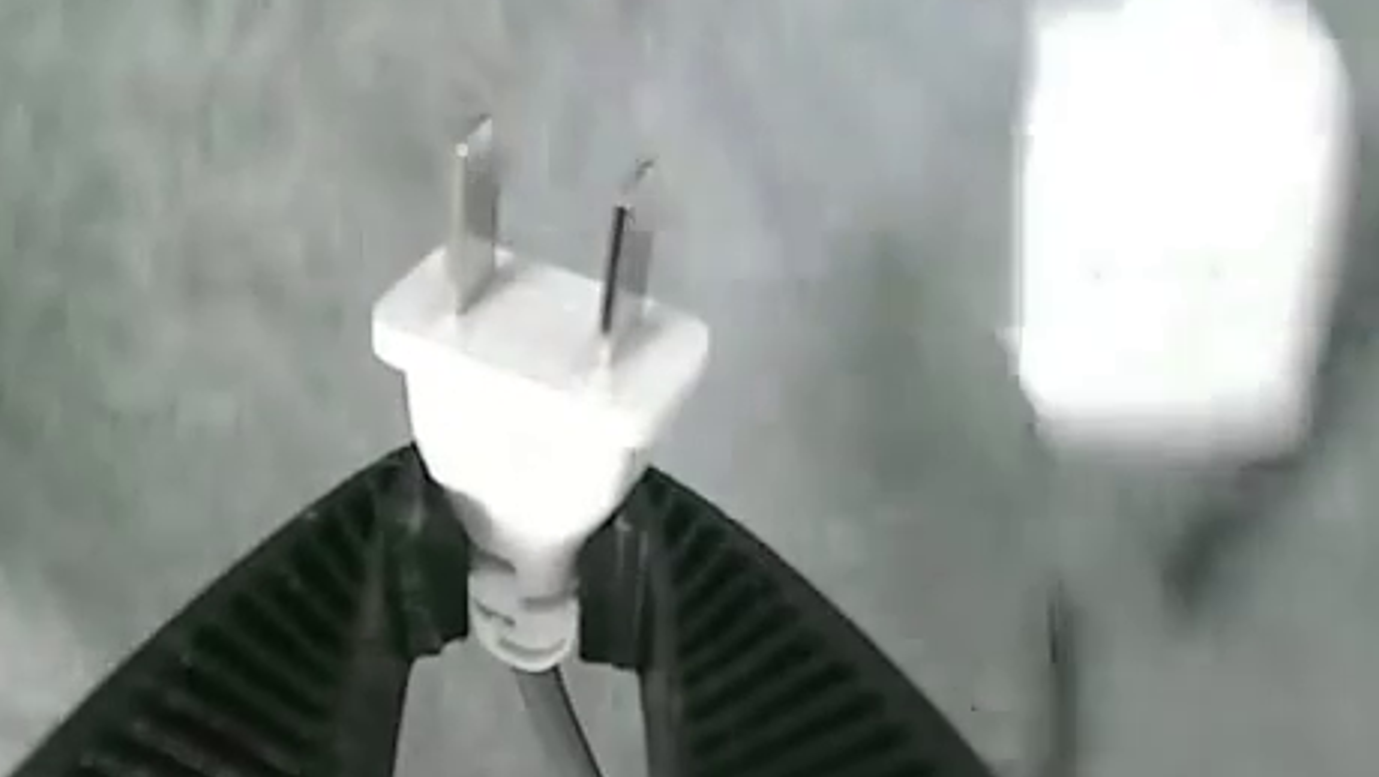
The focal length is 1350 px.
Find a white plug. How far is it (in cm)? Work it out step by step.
Location: (1182, 136)
Opposite edges: (1022, 182), (1345, 205)
Size in the image = √((1345 - 1022)² + (205 - 182)²) = 324 px
Real size ≈ 3.8 cm
Depth = focal length · real size / size in the image = 1350 · 3.8 / 324 = 15.8 cm
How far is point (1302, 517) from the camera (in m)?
0.189
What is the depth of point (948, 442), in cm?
19.3
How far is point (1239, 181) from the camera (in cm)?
16.5
